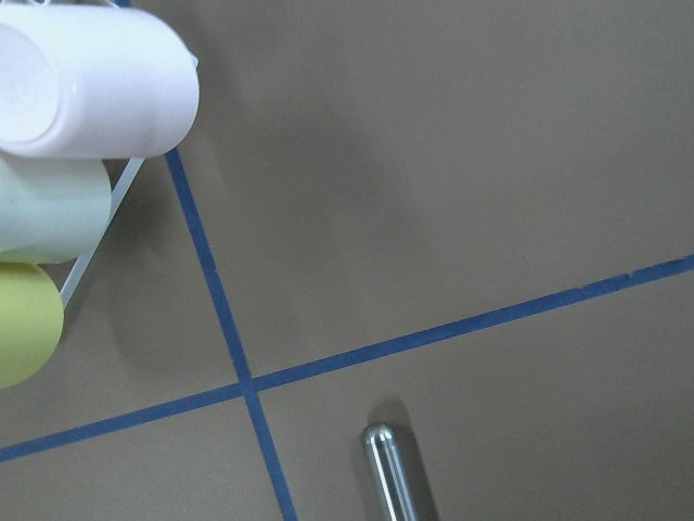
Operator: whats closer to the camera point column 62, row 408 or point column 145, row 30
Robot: point column 145, row 30
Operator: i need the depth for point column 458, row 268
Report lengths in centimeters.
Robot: 33.7 centimeters
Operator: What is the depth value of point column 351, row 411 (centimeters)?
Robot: 34.7 centimeters
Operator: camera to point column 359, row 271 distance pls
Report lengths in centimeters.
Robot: 34.1 centimeters
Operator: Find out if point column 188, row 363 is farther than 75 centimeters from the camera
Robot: no
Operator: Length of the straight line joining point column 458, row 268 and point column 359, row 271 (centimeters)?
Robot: 6.6 centimeters
